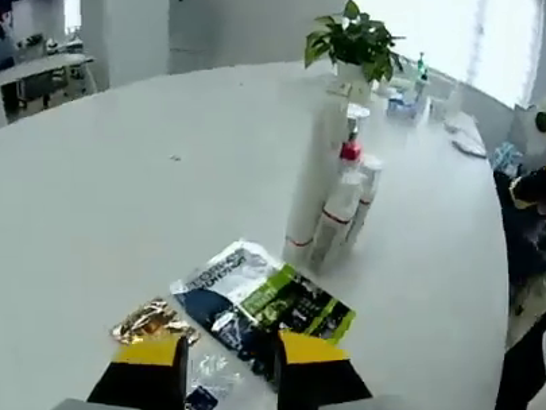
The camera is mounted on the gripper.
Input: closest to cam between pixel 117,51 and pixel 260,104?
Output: pixel 260,104
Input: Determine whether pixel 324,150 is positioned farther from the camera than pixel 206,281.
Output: no
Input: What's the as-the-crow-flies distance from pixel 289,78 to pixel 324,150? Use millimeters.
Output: 1004
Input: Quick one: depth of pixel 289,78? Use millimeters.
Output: 1118
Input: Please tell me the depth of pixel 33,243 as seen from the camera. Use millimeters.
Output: 263
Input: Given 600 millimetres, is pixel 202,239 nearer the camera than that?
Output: yes
